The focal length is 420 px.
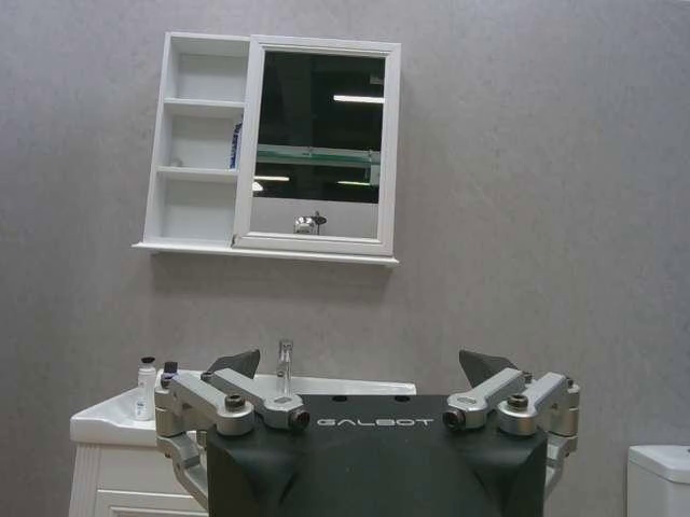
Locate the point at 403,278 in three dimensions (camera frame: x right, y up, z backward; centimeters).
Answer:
(20.5, -5.4, -136.3)

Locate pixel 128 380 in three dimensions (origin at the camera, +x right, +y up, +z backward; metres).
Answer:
(-0.674, -0.380, -1.326)

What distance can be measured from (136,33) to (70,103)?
324 mm

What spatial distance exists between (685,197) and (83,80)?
2.057 meters

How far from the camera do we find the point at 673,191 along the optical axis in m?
1.390

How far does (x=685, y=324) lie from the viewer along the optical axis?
4.439 feet

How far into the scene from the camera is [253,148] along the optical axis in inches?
50.85

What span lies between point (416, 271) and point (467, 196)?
0.998 feet

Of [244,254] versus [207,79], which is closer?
[244,254]

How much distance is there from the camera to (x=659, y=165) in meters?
1.397

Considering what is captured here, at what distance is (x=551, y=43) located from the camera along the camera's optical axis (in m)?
1.429

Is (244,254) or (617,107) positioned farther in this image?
(617,107)

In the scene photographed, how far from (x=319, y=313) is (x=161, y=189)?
2.115 ft

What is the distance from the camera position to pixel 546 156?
1401 mm

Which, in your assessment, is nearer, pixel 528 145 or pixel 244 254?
pixel 244 254

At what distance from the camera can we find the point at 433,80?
141.5 centimetres

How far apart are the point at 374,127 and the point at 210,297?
75.6 cm

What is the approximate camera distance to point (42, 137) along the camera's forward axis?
1.375m

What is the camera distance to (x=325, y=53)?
4.380 feet

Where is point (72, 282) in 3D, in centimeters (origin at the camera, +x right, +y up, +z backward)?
(-86.3, -6.7, -133.9)

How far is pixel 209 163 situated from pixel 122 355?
26.90 inches
